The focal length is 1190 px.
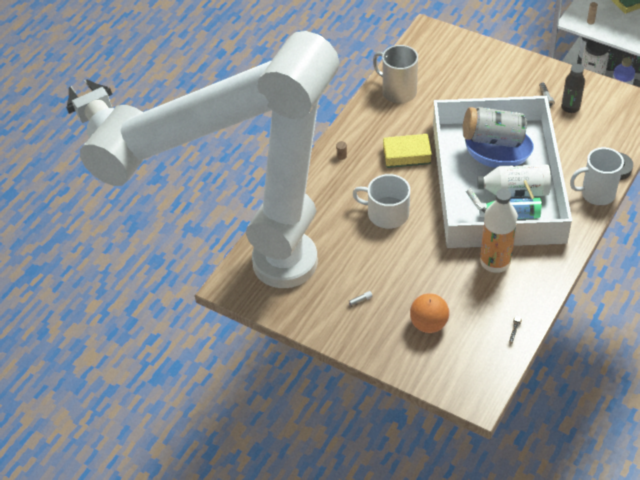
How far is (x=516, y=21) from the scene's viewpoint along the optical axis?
423.5cm

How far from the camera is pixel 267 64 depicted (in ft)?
6.86

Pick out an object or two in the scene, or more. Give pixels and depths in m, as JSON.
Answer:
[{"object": "bottle", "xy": [517, 179], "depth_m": 2.591}, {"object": "sponge", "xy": [407, 150], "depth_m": 2.702}]

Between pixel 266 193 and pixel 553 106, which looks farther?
pixel 553 106

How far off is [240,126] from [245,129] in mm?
23

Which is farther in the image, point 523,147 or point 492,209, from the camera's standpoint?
point 523,147

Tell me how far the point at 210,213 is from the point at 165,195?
169 millimetres

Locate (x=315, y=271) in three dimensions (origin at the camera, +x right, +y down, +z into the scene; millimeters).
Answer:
(-10, 67, 2531)

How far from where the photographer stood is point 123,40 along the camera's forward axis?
4249 mm

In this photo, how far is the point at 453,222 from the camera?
2.60 meters

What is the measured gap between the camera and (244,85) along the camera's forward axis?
209.5 cm

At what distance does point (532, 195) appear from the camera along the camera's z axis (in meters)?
2.57

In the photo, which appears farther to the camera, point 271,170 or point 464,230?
point 464,230

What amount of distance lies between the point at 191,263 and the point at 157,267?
0.10 meters

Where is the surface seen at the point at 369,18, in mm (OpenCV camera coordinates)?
(179, -799, 4275)

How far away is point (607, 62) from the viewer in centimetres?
401.0

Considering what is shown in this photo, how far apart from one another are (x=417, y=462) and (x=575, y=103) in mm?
1027

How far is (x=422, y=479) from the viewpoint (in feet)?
10.13
